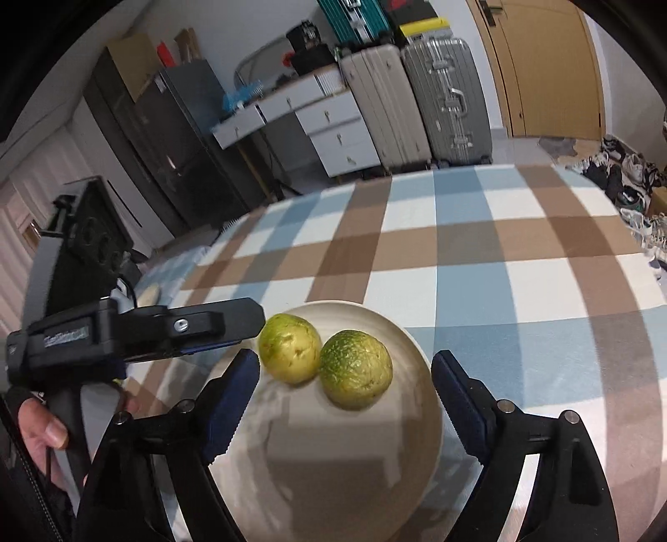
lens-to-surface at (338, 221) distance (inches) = 14.5
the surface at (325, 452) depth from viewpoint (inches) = 6.2
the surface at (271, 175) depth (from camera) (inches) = 85.9
